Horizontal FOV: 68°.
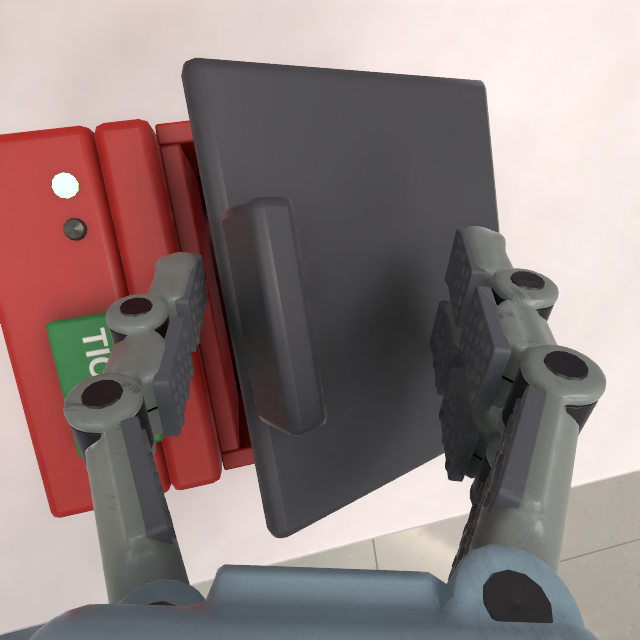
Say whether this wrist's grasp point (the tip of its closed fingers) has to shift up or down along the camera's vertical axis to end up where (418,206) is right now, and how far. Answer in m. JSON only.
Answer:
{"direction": "up", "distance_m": 0.032}

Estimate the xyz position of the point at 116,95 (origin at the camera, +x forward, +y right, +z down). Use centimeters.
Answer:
(25.3, -10.8, -11.9)

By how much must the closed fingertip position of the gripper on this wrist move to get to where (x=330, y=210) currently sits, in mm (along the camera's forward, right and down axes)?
(2, 2, -26)

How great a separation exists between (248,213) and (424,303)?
0.273 ft

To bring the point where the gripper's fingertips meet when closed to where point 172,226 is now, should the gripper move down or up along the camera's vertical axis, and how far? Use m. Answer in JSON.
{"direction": "up", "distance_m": 0.027}

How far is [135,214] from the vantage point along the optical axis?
169 millimetres

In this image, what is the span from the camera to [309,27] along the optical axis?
0.27 meters

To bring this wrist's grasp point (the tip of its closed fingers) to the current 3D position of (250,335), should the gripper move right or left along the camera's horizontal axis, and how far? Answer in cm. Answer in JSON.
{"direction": "left", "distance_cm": 2.0}

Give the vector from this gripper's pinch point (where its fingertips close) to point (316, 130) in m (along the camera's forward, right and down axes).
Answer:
(-0.003, -0.002, -0.049)

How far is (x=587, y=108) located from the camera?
30.0 centimetres

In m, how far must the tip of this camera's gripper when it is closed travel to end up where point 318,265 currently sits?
0.009

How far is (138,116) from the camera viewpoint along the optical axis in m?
0.26

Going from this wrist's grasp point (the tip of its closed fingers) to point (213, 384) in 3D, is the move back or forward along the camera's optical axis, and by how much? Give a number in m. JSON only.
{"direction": "forward", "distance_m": 0.049}

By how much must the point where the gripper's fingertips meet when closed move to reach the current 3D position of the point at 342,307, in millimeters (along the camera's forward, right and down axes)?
(6, 6, 3)

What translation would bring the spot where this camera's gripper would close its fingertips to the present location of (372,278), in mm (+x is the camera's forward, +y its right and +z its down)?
(12, 16, -6)

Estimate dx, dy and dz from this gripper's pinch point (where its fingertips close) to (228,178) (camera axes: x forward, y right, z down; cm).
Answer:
(-1.7, -2.6, -3.1)

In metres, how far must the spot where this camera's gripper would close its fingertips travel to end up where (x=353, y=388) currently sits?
0.03

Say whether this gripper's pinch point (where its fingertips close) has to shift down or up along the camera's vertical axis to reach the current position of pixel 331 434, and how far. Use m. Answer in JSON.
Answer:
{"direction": "down", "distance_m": 0.044}

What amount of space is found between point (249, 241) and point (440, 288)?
0.286 feet

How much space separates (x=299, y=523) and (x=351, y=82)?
0.452 feet
